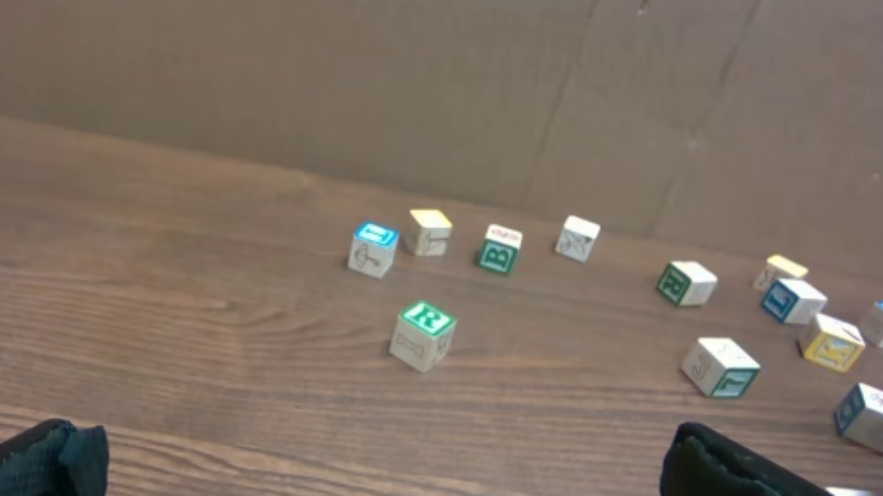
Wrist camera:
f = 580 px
Q: Looking at a see-through print of this image from the printed side, is the blue-lettered cube near 373,239 to the right or left of the blue-edged cube near 793,302?
A: left B: right
A: A
Q: To grab the blue-edged cube near 793,302 from the side while staying clear of the blue-lettered cube near 373,239, approach from its left or right side, camera's view?
A: left B: right
A: B
Q: If the hand sits mid-frame, which side of it, right or left, has more room to spare because of the pale cube near 876,417?
A: left B: right
A: A
